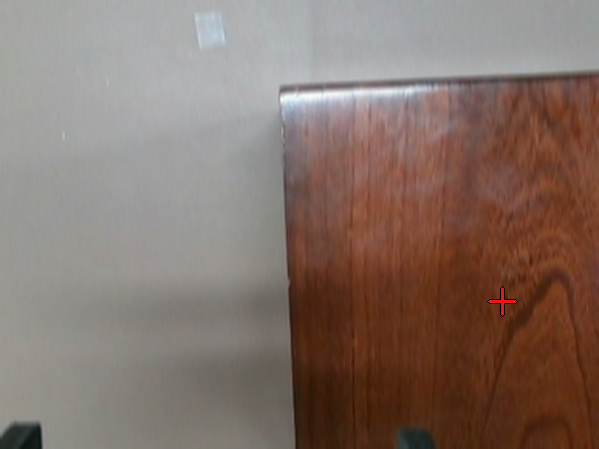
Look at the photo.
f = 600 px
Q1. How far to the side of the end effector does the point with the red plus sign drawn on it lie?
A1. Right 151 millimeters.

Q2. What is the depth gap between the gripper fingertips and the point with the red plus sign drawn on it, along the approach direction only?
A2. 182 millimeters.

